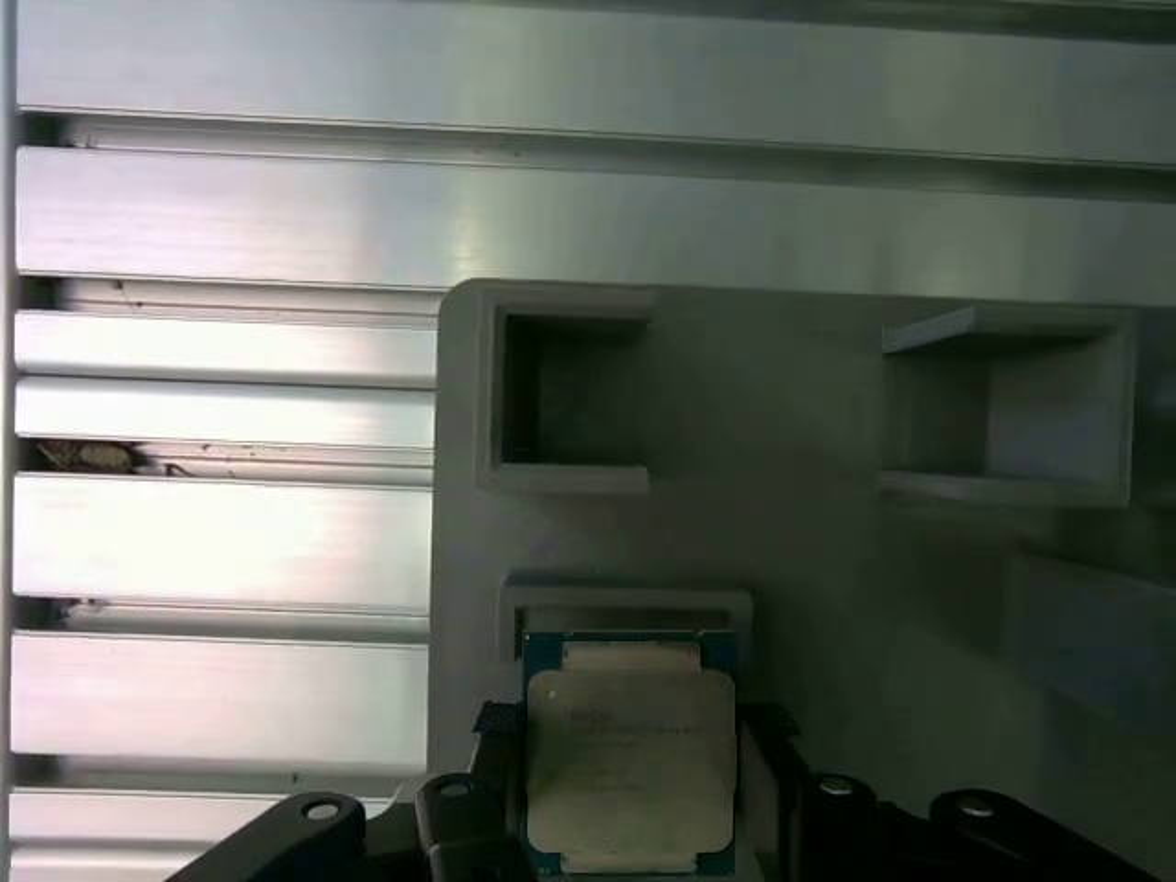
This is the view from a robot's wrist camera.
Query: What would you say the width of the grey fixture block at x=1011, y=399 is (cm)?
Result: 5.0 centimeters
Query: Tell me how far into the scene the grey fixture block at x=1011, y=399 sits, measured from the camera. (Unit: cm)
Result: 16.6 centimeters
